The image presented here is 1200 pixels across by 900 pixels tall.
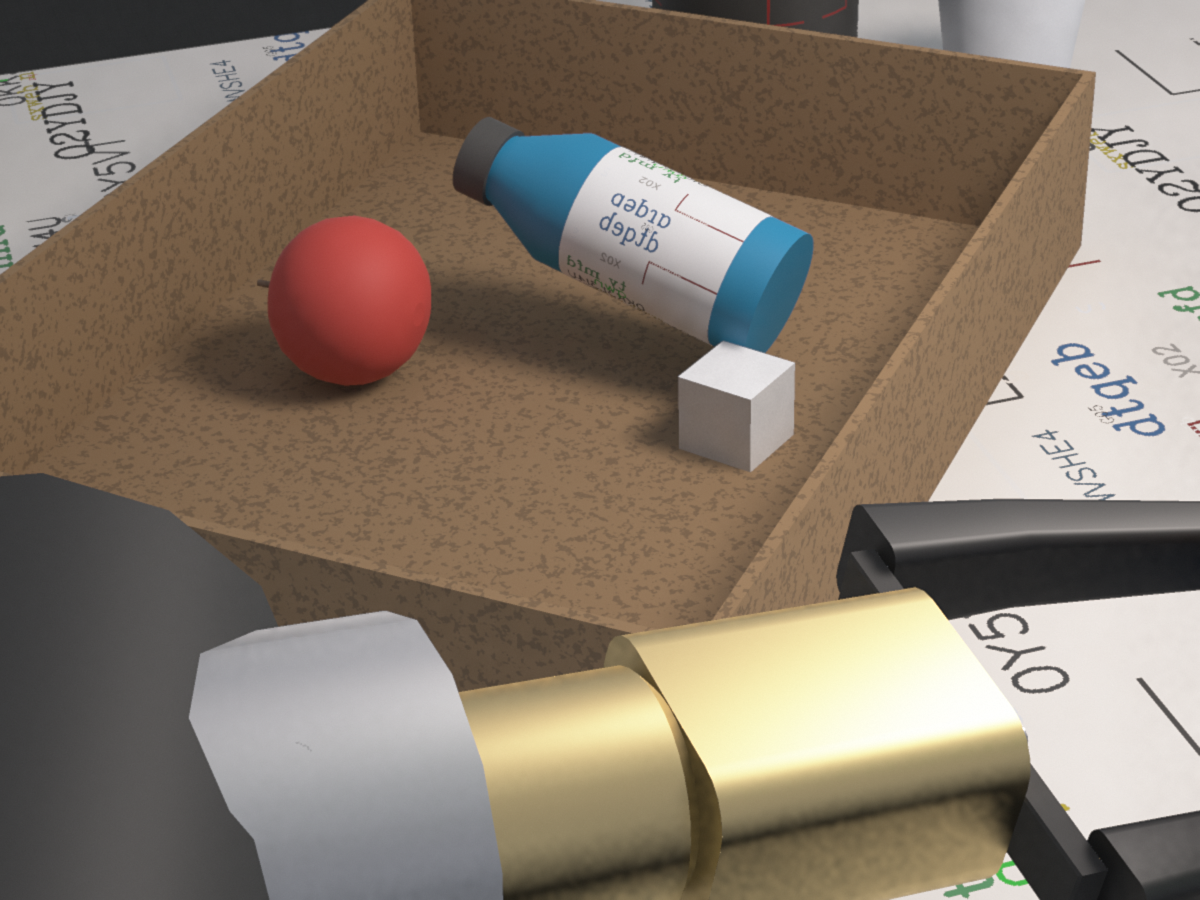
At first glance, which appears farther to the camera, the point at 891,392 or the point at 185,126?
the point at 185,126

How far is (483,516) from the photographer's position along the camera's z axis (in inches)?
32.91

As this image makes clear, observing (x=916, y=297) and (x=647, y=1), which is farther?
(x=647, y=1)

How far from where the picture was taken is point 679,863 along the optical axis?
40.2cm

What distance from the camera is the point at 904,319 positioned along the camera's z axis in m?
0.943

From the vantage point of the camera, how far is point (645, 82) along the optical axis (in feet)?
3.402

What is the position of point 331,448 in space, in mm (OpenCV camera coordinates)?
(-94, -1, 875)

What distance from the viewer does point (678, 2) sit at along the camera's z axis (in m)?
1.049

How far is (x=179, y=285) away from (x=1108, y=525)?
527 mm

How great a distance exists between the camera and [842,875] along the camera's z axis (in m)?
0.415

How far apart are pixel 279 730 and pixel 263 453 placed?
0.511m

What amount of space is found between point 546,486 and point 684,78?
0.249 m

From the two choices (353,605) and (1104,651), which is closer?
(353,605)

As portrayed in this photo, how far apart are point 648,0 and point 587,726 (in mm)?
870

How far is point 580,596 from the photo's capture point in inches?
31.31

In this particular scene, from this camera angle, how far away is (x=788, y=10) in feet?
3.399

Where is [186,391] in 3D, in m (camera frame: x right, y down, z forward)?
(-0.152, -0.021, 0.911)

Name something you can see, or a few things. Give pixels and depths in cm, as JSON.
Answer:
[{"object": "bottle", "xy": [640, 232], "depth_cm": 87.1}]
